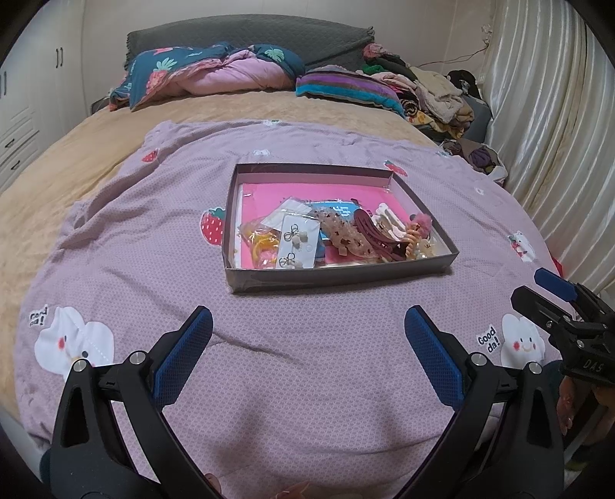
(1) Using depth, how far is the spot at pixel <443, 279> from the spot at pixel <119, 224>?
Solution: approximately 48.8 centimeters
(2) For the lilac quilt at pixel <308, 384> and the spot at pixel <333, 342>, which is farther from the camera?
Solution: the spot at pixel <333, 342>
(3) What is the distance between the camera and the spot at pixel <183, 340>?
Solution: approximately 8.1 centimeters
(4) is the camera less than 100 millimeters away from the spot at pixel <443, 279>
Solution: no
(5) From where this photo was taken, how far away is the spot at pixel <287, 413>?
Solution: approximately 16.4 centimeters
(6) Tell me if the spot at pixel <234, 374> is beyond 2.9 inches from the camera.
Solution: yes
